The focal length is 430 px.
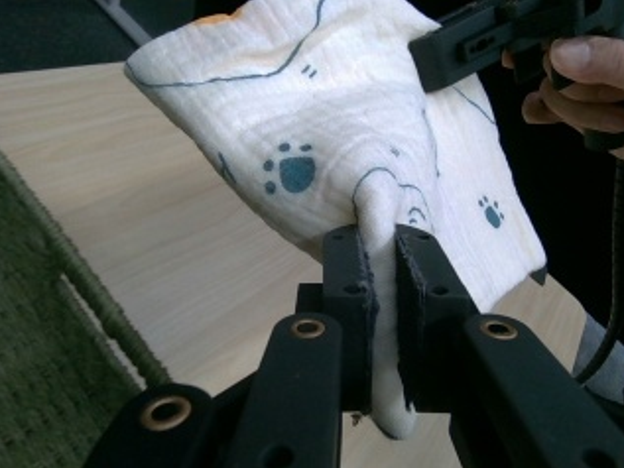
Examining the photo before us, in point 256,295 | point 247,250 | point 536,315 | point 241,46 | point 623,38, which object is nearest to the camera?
point 241,46

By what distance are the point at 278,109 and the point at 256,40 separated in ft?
0.081

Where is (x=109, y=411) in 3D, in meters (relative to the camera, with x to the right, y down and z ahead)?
(-0.121, 0.107, 0.261)

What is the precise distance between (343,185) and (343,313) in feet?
0.131

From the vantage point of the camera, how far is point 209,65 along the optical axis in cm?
12.1

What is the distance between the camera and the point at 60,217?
1.119 ft

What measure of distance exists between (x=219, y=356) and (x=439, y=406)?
26.2 centimetres

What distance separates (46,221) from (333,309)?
17.7 centimetres

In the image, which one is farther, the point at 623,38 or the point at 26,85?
the point at 26,85

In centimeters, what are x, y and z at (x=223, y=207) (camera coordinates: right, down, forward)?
(-8.4, -2.5, 41.1)

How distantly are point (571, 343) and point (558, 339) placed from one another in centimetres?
2.3

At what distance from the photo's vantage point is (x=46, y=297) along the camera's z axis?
26.2cm

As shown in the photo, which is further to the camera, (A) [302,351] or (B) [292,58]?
(B) [292,58]

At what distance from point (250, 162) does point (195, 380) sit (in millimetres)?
233

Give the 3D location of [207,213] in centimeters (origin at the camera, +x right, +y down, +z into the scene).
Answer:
(-9.6, -1.9, 40.0)

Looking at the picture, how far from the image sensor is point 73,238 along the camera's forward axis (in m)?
0.335

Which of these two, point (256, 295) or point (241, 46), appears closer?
point (241, 46)

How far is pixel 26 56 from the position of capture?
4.595 ft

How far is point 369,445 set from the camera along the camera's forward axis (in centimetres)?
31.9

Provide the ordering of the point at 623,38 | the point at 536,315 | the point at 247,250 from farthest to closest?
the point at 536,315
the point at 247,250
the point at 623,38

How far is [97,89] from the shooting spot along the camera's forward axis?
1.450 feet

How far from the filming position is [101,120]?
1.375ft

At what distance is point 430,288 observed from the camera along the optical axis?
0.246 ft
